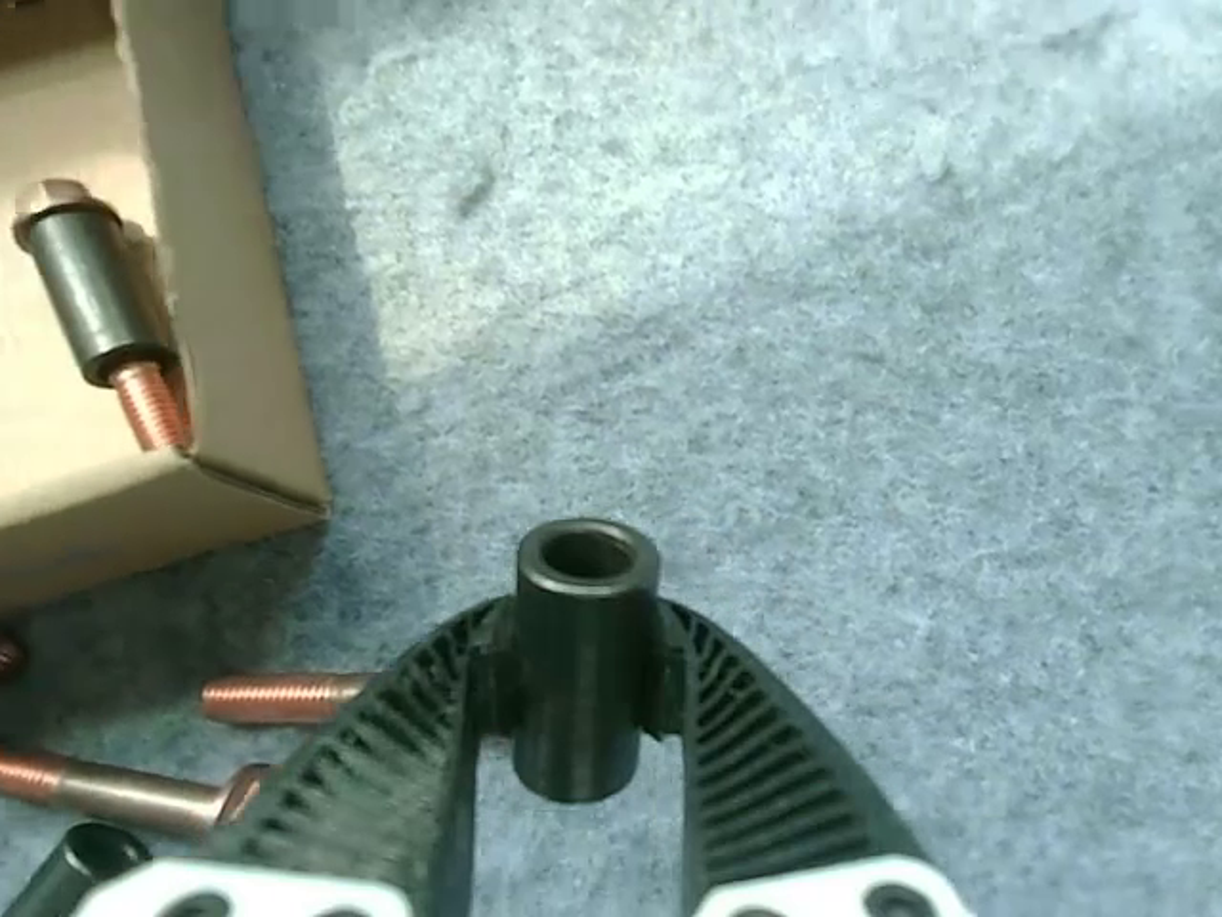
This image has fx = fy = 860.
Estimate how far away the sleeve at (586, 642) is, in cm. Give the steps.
Actual size ~ 3.9 cm
Endpoints: (583, 801), (590, 519)
Size in the image = sqrt((590 - 583)**2 + (801 - 519)**2) = 282 px
Distance = focal length * actual size / size in the image = 860 * 3.9 / 282 = 11.9 cm
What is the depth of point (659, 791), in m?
0.164
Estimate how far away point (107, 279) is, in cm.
17.8
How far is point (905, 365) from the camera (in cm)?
17.6
